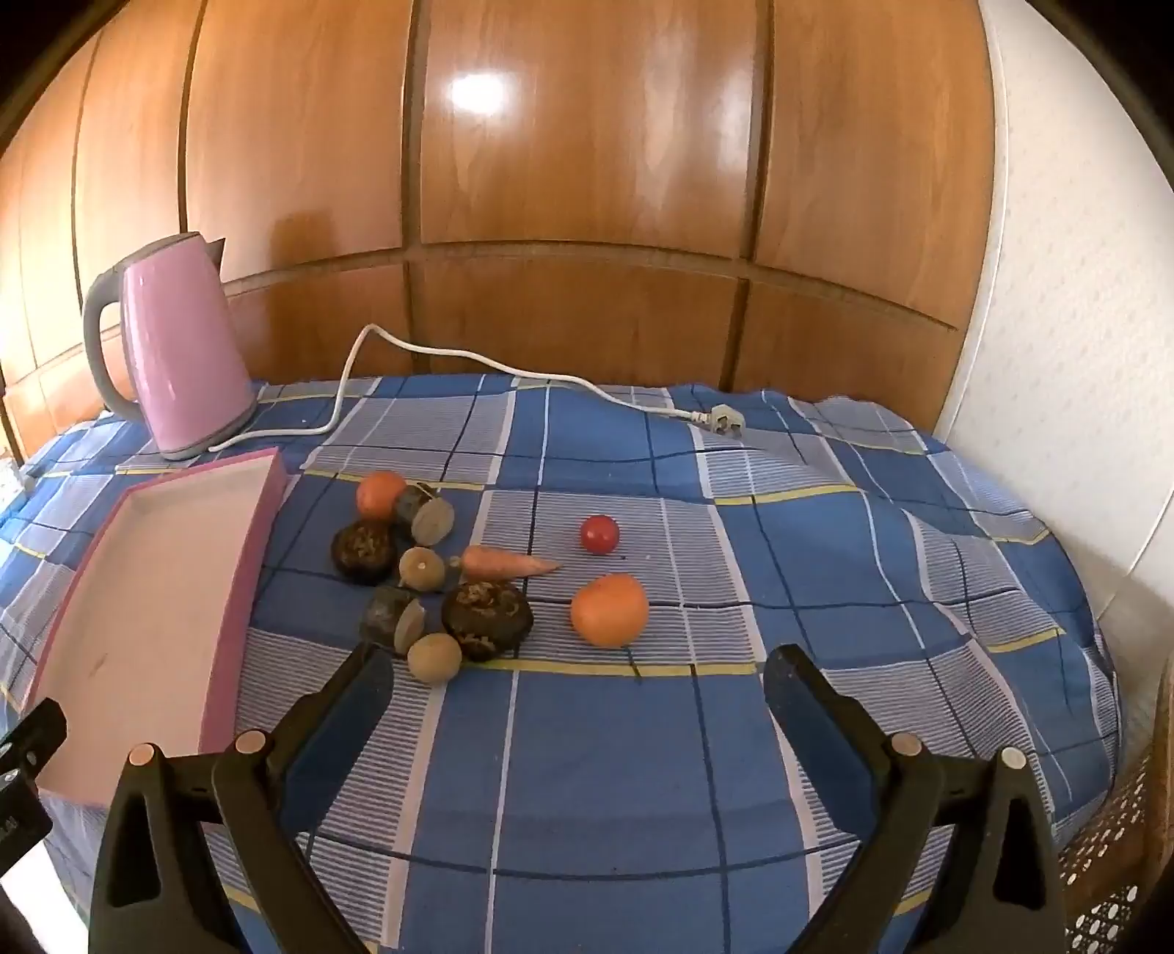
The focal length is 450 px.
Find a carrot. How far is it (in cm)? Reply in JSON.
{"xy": [478, 561], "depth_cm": 25.5}
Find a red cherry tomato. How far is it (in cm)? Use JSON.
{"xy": [601, 531], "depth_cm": 28.2}
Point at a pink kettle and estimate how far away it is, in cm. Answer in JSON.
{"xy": [205, 385], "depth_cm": 34.0}
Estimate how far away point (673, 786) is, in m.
0.169
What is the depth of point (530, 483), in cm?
34.6
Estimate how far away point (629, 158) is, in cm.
36.3
